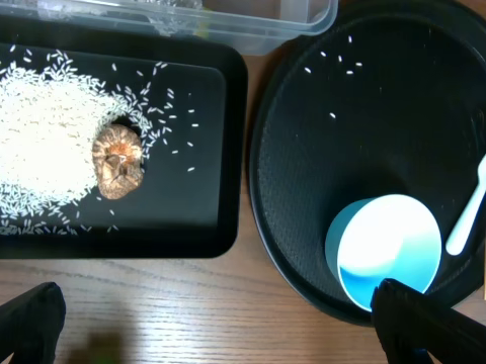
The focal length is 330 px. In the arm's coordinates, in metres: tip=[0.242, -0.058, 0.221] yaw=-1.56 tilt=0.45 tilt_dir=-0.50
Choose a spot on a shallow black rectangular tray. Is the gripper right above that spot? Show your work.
Shallow black rectangular tray: at (177, 216)
Going straight down, the gripper lands at: (163, 201)
Gap right in the image ≈ 0.014 m
Gap up in the image ≈ -0.015 m
Image right, in the arm's axes = (cos(yaw), sin(yaw)) = (cos(-1.56), sin(-1.56)) = (0.011, -1.000)
Image up, in the arm's axes = (-sin(yaw), cos(yaw)) = (1.000, 0.011)
Move = gap right · image right + gap up · image up = 0.014 · (0.011, -1.000) + (-0.015) · (1.000, 0.011) = (-0.015, -0.014) m
New position = tip + move = (0.242, -0.058) + (-0.015, -0.014) = (0.227, -0.072) m
Length of the move = √((-0.015)² + (-0.014)²) = 0.021 m
Lined up (within 0.02 m)? 0.021 ≥ 0.02, so no
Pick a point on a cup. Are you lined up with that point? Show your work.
Cup: at (384, 238)
Going straight down, the gripper lands at: (163, 201)
Gap right in the image ≈ 0.240 m
Gap up in the image ≈ -0.043 m
Image right, in the arm's axes = (cos(yaw), sin(yaw)) = (cos(-1.56), sin(-1.56)) = (0.011, -1.000)
Image up, in the arm's axes = (-sin(yaw), cos(yaw)) = (1.000, 0.011)
Move = gap right · image right + gap up · image up = 0.240 · (0.011, -1.000) + (-0.043) · (1.000, 0.011) = (-0.040, -0.240) m
New position = tip + move = (0.242, -0.058) + (-0.040, -0.240) = (0.202, -0.298) m
Length of the move = √((-0.040)² + (-0.240)²) = 0.243 m
Lined up (within 0.02 m)? 0.243 ≥ 0.02, so no
